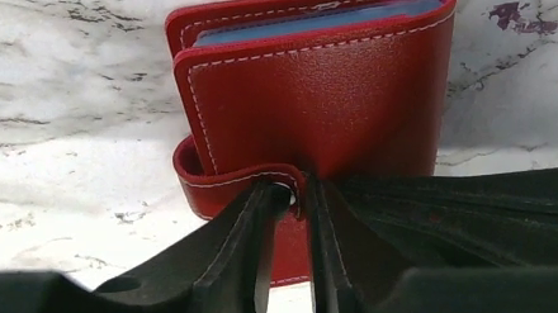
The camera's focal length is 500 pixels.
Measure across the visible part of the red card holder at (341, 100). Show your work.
True size ~ 8.0 cm
Edge pixels: (174, 153), (440, 118)
Size in pixels = sqrt((440 - 174)**2 + (153 - 118)**2) = 268 px
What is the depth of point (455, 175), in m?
0.194
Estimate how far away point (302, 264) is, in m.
0.173
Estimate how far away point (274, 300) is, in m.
0.228
